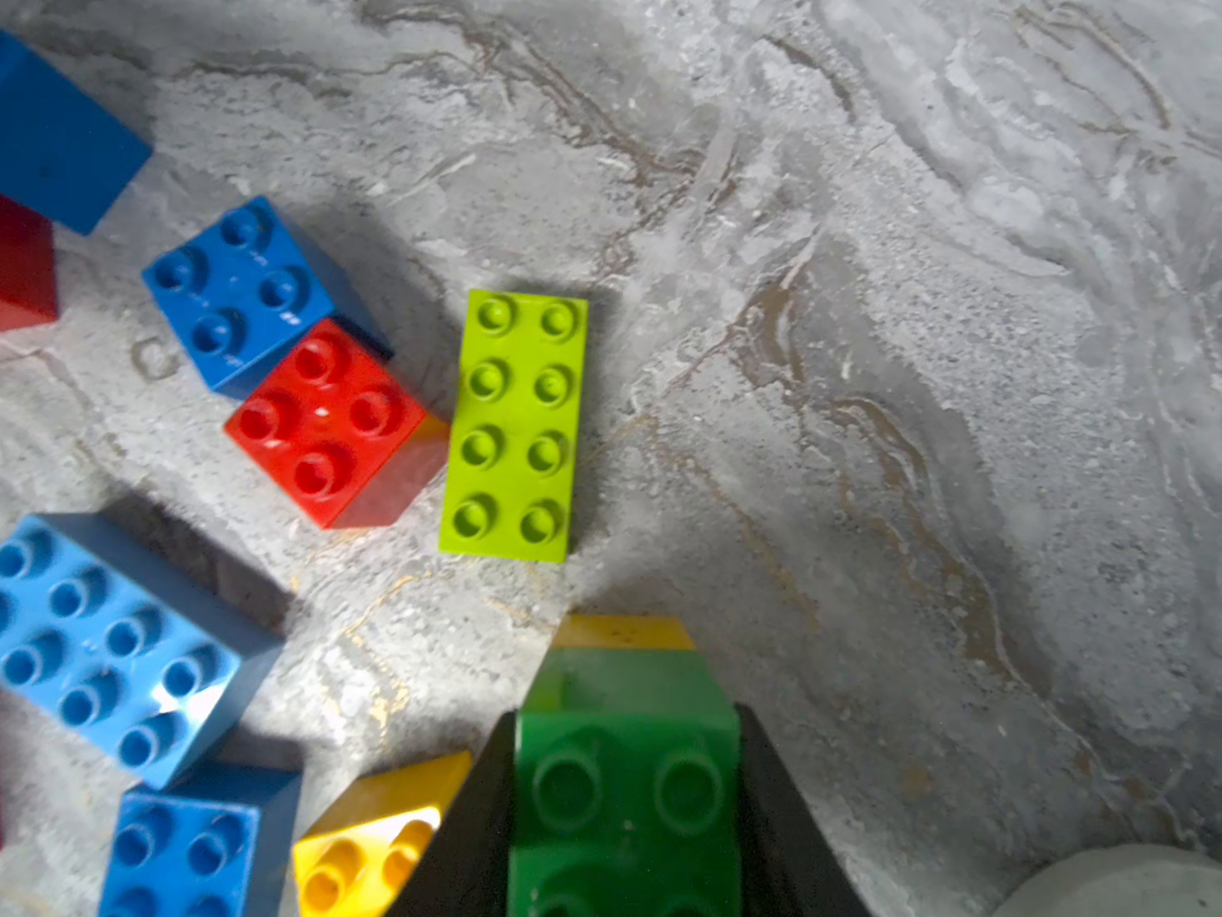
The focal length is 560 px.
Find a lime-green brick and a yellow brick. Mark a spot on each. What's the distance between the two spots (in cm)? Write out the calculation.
Lime-green brick: pixel (521, 366), depth ≈ 14.5 cm
Yellow brick: pixel (355, 859), depth ≈ 12.0 cm
Gap across the image ≈ 10.6 cm
Depth gap = 14.5 - 12.0 = 2.5 cm
Distance = sqrt(gap across the image^2 + depth gap^2) = sqrt(10.6^2 + 2.5^2) = 10.9 cm
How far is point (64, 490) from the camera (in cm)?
15.5
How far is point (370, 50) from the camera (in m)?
0.176
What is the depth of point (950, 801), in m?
0.153
